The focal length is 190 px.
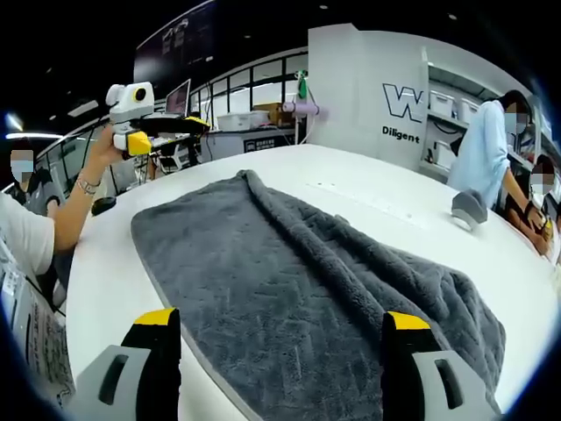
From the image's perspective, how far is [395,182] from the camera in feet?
1.692

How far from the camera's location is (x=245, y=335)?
136mm

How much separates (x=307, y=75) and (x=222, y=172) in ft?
8.289

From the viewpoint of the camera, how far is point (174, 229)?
0.868 ft

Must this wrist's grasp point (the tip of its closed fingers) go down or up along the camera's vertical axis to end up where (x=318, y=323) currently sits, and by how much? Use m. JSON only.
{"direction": "down", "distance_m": 0.033}

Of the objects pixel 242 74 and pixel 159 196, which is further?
pixel 242 74

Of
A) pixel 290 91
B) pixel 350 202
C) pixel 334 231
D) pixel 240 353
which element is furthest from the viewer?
pixel 290 91

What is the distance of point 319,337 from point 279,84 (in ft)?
13.174

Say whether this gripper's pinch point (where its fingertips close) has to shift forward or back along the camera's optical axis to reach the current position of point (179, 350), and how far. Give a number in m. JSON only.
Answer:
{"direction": "back", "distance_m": 0.057}

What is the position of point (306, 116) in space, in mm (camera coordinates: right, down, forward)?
(327, -1467, 2145)

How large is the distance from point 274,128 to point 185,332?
2.494 metres

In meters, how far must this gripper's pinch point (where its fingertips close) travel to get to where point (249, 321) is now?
0.055

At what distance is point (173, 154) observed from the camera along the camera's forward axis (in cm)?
205.3

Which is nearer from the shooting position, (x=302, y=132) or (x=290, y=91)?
(x=302, y=132)

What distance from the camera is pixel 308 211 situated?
0.281 metres

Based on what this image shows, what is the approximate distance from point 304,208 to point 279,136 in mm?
2310

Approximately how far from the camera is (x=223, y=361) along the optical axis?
113mm

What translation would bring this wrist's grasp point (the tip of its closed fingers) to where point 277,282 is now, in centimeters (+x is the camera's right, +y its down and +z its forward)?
(-1.6, 0.5, 6.1)

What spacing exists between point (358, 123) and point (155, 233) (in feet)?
8.397

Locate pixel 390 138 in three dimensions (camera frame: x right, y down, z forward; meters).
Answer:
(1.415, -1.142, 1.905)

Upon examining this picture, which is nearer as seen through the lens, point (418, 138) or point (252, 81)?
point (418, 138)

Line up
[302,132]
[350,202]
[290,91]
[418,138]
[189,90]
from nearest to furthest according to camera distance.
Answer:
[350,202] < [189,90] < [418,138] < [302,132] < [290,91]

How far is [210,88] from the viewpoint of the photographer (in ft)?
13.229

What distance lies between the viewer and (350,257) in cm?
21.8

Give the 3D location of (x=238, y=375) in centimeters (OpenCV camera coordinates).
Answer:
(-3.3, 11.5, 10.4)

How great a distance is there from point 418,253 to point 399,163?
2.332m

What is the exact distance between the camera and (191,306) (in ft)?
0.512
